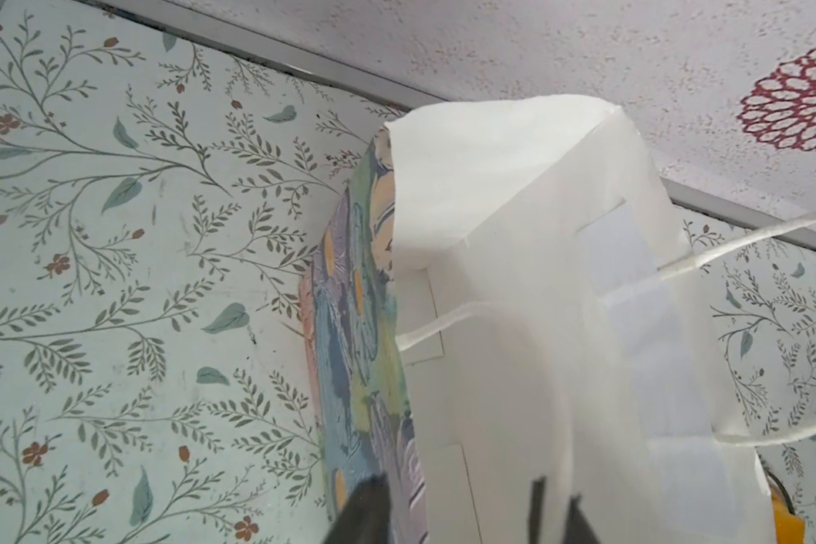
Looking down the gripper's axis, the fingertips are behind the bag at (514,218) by 196 millimeters.
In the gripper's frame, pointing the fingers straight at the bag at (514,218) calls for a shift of 27 millimeters to the right and 46 millimeters down.
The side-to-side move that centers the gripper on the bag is 27 millimeters to the right.
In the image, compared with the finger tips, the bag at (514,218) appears higher.
